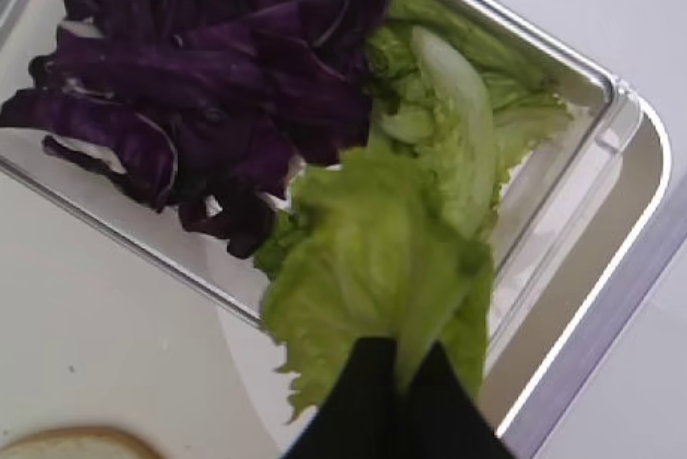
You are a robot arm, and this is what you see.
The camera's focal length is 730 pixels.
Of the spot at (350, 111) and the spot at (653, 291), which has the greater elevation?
the spot at (350, 111)
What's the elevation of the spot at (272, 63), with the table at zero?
3.4 centimeters
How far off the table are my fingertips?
17.4 centimeters
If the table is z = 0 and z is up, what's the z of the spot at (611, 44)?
0.0 centimeters
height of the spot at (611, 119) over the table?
4.9 centimeters
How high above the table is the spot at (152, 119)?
1.6 centimeters
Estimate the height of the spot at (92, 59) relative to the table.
2.7 centimeters
